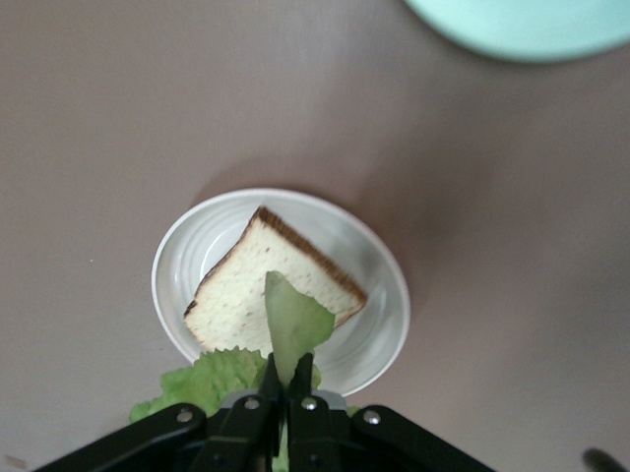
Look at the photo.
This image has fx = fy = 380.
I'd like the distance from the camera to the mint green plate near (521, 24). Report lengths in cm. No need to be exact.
About 20cm.
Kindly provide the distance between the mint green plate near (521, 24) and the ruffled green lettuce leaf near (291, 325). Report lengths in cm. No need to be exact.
About 19cm.
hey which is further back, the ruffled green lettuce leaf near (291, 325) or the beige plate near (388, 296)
The beige plate.
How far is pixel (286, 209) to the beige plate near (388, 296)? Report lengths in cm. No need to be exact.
About 10cm.
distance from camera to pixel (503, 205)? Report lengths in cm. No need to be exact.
About 26cm.
